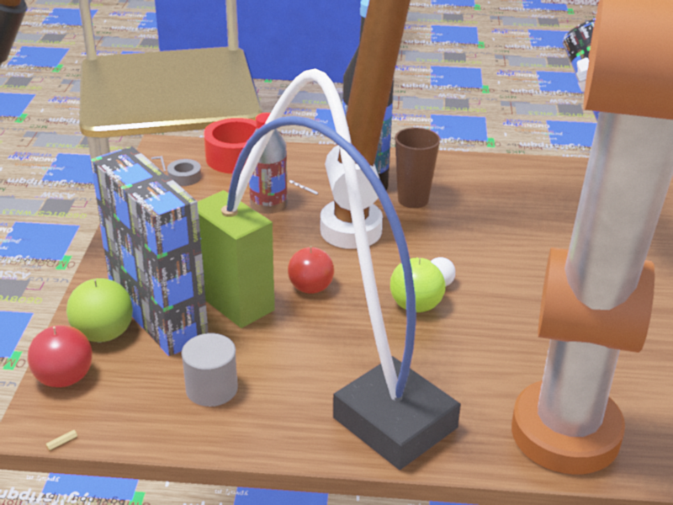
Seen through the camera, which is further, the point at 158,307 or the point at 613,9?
the point at 158,307

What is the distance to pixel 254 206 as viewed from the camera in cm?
147.5

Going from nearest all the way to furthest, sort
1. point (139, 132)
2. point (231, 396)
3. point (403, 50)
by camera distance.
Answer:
point (231, 396)
point (139, 132)
point (403, 50)

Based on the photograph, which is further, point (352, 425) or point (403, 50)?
point (403, 50)

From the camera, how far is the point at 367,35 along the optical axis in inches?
48.95

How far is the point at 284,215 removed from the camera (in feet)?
4.827

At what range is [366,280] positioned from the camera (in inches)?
40.66

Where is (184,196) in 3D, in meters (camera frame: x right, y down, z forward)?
(-0.175, -0.065, 1.121)

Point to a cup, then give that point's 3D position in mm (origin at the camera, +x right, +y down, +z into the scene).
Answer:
(415, 165), at (118, -129, 1438)

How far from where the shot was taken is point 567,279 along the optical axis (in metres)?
0.956

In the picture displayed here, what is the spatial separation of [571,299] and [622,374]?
0.948 feet

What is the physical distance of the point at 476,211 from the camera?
4.877 feet

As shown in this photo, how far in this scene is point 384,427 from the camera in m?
1.058

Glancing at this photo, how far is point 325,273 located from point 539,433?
0.366m

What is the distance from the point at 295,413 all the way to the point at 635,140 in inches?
21.06

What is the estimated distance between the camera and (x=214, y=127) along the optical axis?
1.592 metres

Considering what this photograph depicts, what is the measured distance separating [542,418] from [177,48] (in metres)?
2.723

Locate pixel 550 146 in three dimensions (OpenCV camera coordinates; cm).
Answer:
(70.1, -34.6, 318.2)
